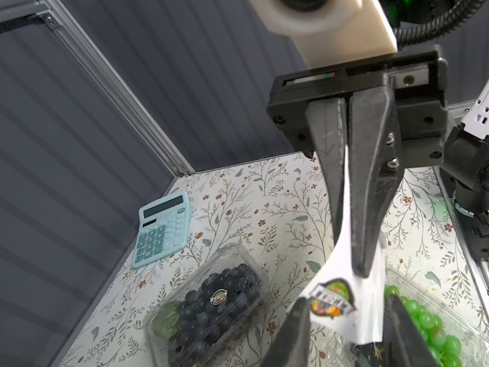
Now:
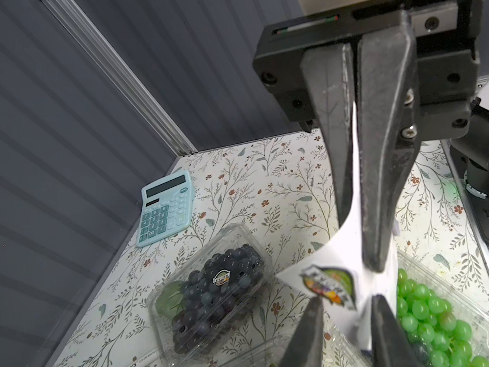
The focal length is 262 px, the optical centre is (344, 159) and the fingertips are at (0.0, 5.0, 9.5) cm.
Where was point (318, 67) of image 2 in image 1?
[319, 116]
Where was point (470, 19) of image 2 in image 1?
[438, 77]
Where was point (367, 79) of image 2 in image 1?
[356, 128]
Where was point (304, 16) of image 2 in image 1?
[308, 70]
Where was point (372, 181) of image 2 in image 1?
[359, 207]
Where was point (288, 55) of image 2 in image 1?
[295, 104]
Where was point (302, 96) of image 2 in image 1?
[305, 133]
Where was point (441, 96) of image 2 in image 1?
[419, 133]
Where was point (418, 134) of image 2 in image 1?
[400, 164]
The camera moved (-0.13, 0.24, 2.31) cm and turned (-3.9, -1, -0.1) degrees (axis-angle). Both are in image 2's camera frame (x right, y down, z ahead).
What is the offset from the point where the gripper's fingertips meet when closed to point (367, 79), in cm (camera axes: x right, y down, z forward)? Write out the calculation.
Same point in image 1: (356, 128)
Lens distortion: small, but non-square pixels can throw off triangulation
Estimated depth ≈ 9.6 cm
Right of the camera ≈ 0.8 cm
Down from the camera ≈ -2.7 cm
Offset = (right, down, depth) - fingertips = (0.8, -2.7, 9.6) - (0.0, 5.0, 9.5) = (0.8, -7.7, 0.1) cm
Between the fingers? no
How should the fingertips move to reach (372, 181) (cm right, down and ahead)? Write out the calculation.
Same point in image 1: (359, 207)
Lens distortion: small
Without the rotation = (359, 207) rotated by (3.9, 1, 0.1) degrees = (363, 189)
Disparity in x = 363 - 372 = -9 px, too small to triangulate
Estimated depth ≈ 8.8 cm
Right of the camera = (x - centre x) · depth / focal length = (372 - 344) · 8.8 / 262 = 0.9 cm
Down from the camera = (y - centre y) · depth / focal length = (181 - 159) · 8.8 / 262 = 0.7 cm
Offset = (right, down, depth) - fingertips = (0.9, 0.7, 8.8) - (0.0, 5.0, 9.5) = (0.9, -4.3, -0.7) cm
Between the fingers? no
